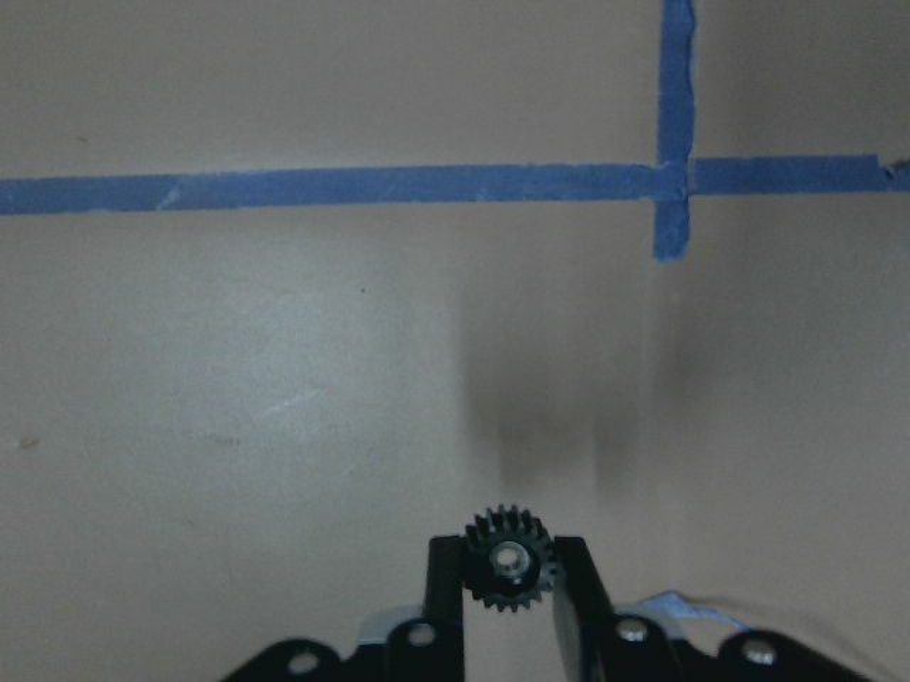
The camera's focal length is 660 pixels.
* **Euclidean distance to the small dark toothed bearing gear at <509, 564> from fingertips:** 1.5 cm.
